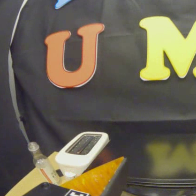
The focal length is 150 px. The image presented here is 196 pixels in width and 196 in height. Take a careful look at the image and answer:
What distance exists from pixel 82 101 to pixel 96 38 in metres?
0.305

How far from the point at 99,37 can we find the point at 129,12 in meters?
0.173

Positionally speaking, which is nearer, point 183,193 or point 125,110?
point 183,193

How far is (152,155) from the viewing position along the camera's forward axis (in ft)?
0.932

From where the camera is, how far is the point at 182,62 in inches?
18.90

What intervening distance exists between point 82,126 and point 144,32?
0.513m

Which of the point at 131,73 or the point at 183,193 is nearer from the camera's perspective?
the point at 183,193

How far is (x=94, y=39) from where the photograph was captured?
0.612 m

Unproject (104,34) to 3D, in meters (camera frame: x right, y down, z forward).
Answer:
(0.003, -0.302, 0.594)

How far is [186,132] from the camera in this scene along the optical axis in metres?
0.486

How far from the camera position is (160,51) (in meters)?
0.513

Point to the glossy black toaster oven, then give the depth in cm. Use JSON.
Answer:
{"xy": [173, 160], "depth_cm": 24.5}

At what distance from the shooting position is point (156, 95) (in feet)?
1.744

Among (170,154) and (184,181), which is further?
(170,154)

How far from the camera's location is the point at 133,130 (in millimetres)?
571

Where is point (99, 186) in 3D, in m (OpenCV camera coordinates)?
(-0.008, 0.073, 0.095)

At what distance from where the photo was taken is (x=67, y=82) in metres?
0.672

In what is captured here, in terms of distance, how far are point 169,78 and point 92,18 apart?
1.552 feet
